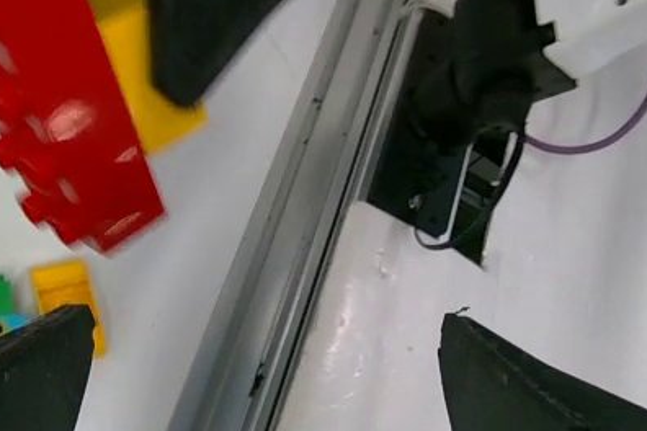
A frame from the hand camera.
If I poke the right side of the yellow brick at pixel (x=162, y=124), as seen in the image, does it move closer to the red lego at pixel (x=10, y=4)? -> Yes.
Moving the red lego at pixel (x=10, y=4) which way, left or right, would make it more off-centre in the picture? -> Left.
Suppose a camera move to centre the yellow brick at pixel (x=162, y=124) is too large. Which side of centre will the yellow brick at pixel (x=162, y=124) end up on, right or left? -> Right.
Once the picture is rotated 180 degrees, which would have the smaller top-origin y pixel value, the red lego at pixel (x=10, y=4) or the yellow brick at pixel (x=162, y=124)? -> The yellow brick.
